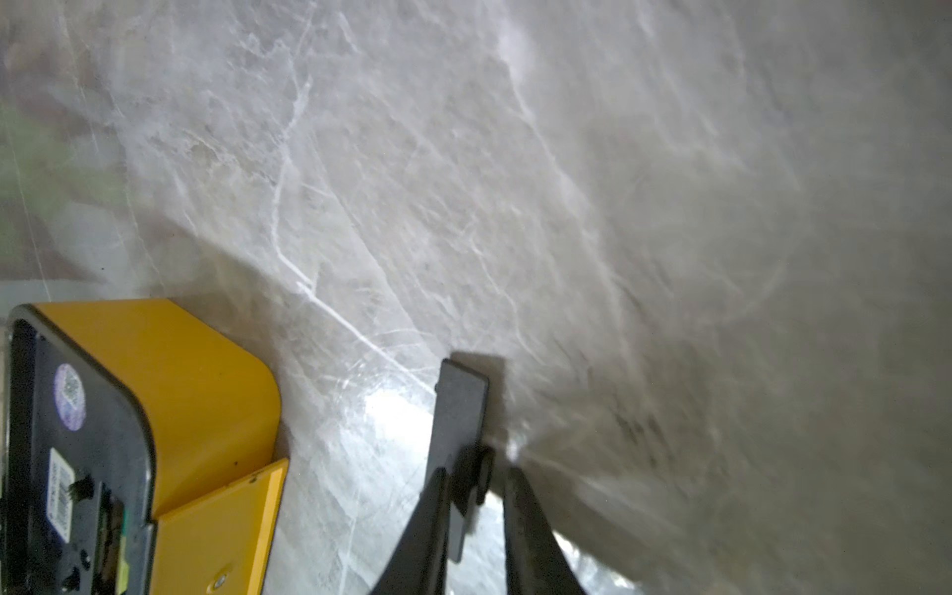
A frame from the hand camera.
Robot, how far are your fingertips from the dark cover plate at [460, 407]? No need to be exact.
2 centimetres.
